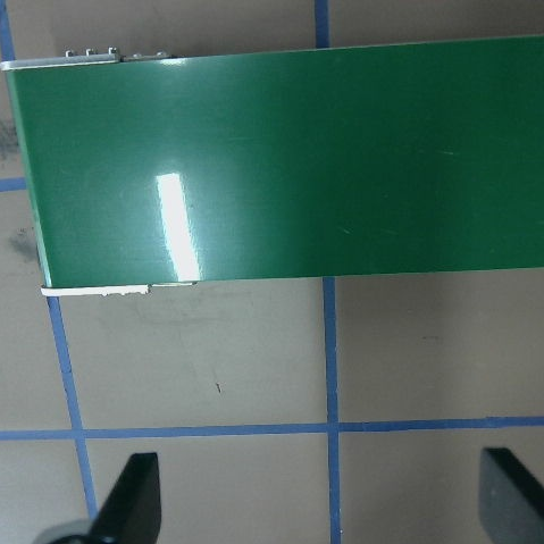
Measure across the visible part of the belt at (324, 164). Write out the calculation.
Actual size ≈ 14.9 cm
Edges: (318, 50), (330, 275)
Size in the image = √((330 - 318)² + (275 - 50)²) = 225 px
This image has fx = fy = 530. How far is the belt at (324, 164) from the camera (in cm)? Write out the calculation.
Distance = focal length · actual size / size in the image = 530 · 14.9 / 225 = 35.1 cm
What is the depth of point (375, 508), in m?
0.508
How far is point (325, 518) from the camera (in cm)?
51.3
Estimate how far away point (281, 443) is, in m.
0.492
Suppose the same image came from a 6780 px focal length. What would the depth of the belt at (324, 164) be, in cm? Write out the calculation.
Distance = focal length · actual size / size in the image = 6780 · 14.9 / 225 = 449.0 cm
